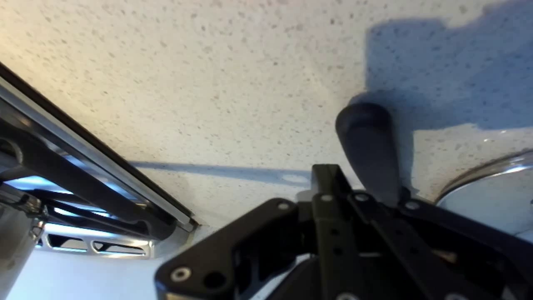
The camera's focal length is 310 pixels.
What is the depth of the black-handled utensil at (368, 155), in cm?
17.4
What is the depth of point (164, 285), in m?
0.080
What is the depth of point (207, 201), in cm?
36.0
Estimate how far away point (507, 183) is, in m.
0.178
